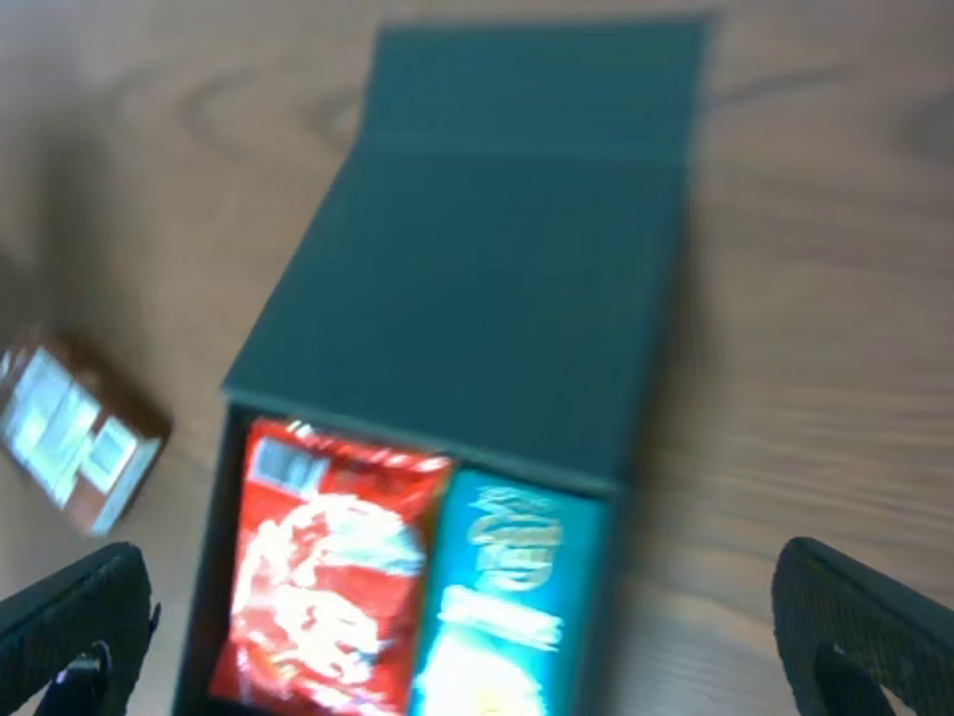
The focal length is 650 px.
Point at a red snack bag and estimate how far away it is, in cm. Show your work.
Position in the image: (340, 494)
Edges: (238, 558), (417, 592)
Size in the image = √((417 - 238)² + (592 - 558)²) = 182 px
Physical size ≈ 9.5 cm
Distance from the camera = focal length × physical size / size in the image = 650 × 9.5 / 182 = 33.9 cm
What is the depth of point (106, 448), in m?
0.43
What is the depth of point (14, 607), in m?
0.07
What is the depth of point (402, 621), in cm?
31.4
